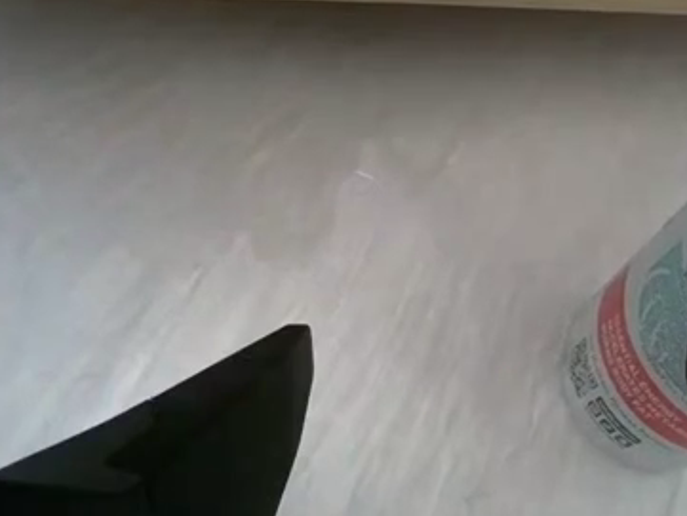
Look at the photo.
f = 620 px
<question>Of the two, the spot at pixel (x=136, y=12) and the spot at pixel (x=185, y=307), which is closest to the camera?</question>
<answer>Depth-wise, of the spot at pixel (x=136, y=12) and the spot at pixel (x=185, y=307), the nearer is the spot at pixel (x=185, y=307).</answer>
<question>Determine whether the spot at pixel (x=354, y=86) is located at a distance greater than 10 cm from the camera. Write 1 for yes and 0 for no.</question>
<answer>1</answer>
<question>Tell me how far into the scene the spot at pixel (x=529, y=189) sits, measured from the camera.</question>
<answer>From the lens, the spot at pixel (x=529, y=189) is about 21.5 cm away.</answer>
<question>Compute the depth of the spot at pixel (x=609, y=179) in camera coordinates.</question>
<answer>Looking through the camera, the spot at pixel (x=609, y=179) is about 22.0 cm away.</answer>
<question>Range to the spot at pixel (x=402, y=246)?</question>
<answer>The distance between the lens and the spot at pixel (x=402, y=246) is 20.3 cm.</answer>
